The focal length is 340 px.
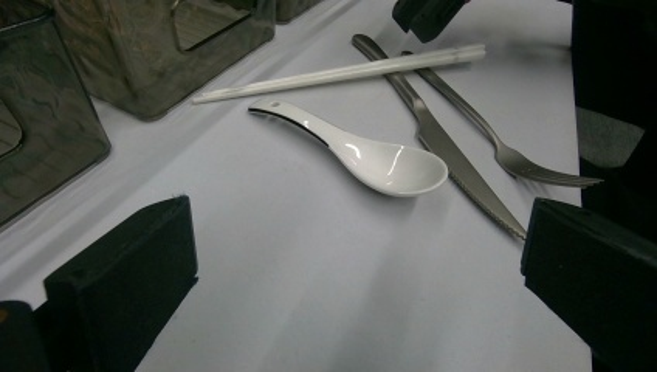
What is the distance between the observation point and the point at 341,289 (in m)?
0.157

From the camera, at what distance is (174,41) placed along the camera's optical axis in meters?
0.198

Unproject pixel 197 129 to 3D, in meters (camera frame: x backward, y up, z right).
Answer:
(-0.213, 0.036, -0.083)

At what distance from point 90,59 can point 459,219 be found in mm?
230

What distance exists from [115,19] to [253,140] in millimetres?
92

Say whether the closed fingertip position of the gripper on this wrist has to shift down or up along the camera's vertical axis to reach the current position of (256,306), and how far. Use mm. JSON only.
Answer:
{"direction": "down", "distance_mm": 45}

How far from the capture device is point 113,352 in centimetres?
6.1

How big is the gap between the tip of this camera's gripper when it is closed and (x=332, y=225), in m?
0.067

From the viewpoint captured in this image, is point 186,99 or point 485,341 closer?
point 485,341

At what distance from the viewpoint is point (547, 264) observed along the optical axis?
7.3cm

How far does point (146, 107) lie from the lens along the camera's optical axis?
204 millimetres

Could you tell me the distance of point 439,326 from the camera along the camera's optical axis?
0.150 m

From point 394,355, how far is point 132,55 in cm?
19.9

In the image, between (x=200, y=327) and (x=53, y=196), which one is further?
(x=53, y=196)

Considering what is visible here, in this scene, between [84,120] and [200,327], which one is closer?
[200,327]

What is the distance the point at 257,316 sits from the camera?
0.144 meters

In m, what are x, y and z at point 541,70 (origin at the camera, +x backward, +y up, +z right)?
(-0.317, 0.110, 0.202)

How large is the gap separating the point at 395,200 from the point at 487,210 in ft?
0.172

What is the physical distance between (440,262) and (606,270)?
0.112m

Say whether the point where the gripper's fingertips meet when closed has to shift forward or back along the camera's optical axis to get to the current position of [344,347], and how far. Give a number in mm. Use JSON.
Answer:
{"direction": "forward", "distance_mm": 27}

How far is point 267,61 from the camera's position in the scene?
272 millimetres

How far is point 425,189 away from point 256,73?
0.532ft

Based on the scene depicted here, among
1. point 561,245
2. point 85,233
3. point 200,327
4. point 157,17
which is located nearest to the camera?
point 561,245

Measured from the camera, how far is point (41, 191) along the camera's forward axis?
163mm

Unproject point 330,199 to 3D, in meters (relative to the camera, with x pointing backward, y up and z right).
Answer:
(-0.190, -0.007, 0.001)

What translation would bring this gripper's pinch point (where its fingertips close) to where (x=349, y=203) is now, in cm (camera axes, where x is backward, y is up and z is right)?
(-7.6, -0.2, 0.2)

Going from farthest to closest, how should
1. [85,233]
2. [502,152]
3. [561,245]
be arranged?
[502,152]
[85,233]
[561,245]
